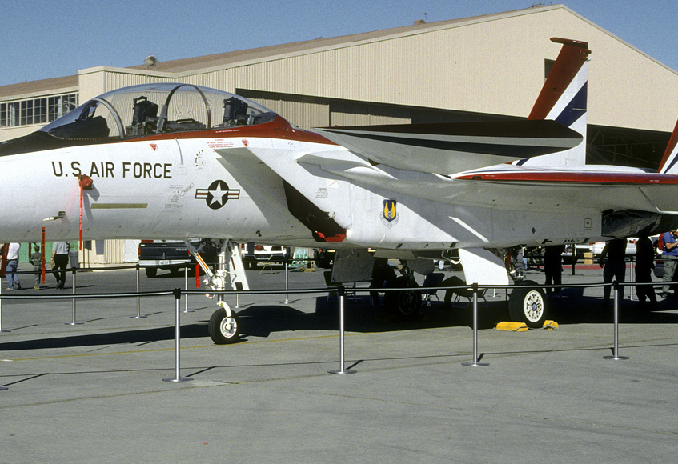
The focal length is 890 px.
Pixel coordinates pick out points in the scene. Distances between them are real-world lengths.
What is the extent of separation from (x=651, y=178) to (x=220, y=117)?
700cm

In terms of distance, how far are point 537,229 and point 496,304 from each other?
4364mm

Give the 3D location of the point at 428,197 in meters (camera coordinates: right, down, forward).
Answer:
(1.37, -0.54, 13.66)

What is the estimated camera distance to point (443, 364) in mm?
10450

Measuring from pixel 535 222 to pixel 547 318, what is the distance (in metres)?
2.29

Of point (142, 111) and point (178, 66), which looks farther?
point (178, 66)

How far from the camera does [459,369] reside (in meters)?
10.1

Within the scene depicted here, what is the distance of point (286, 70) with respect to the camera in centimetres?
3339

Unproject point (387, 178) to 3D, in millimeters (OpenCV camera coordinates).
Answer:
(706, -787, 12927)

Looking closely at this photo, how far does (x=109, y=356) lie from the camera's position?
36.2 feet

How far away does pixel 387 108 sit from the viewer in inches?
1451

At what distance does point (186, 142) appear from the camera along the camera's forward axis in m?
11.3

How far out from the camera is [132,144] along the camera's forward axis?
1073 cm

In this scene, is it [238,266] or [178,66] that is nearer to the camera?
[238,266]

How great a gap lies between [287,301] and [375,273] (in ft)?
15.9

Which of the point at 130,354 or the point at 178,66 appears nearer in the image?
the point at 130,354

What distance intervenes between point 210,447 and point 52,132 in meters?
5.58

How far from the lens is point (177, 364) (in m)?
8.96

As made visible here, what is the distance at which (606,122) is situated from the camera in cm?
4311

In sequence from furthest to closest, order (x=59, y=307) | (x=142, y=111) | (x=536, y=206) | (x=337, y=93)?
(x=337, y=93) > (x=59, y=307) > (x=536, y=206) > (x=142, y=111)

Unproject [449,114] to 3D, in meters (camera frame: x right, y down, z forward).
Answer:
(4.83, -5.15, 39.09)

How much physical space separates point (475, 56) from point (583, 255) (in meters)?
14.4

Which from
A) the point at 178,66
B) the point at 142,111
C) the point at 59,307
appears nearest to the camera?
the point at 142,111
